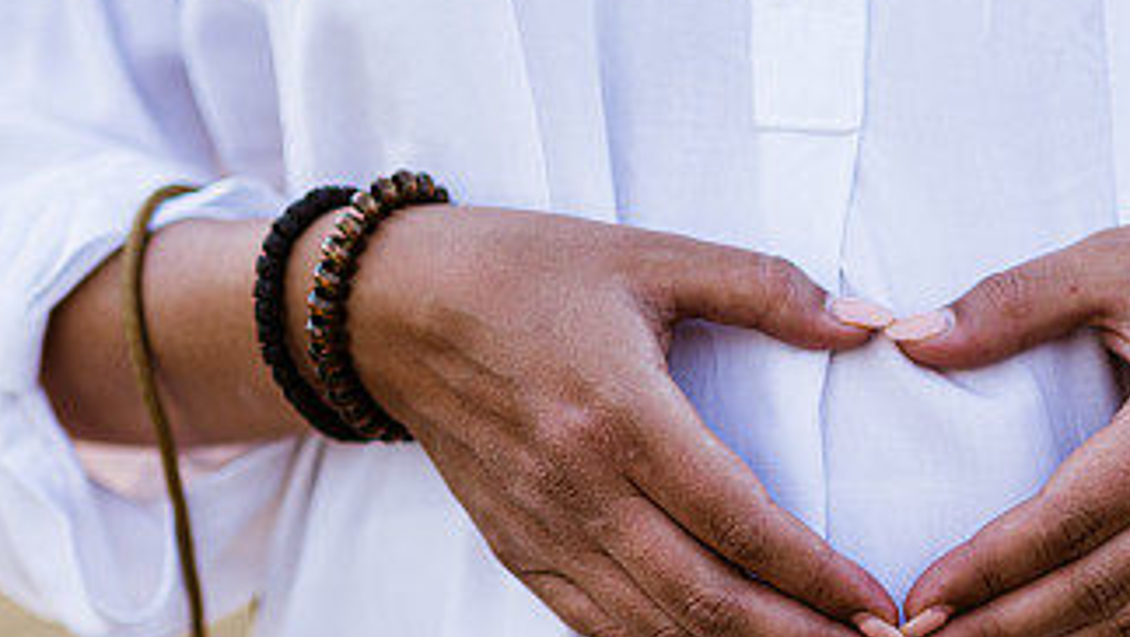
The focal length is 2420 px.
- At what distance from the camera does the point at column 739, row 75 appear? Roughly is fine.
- 659 mm
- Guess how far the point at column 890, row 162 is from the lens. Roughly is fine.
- 659 mm
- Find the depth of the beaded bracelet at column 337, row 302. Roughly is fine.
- 651 mm
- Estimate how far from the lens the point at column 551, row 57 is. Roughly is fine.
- 660 mm
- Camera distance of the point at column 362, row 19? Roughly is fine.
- 667 mm
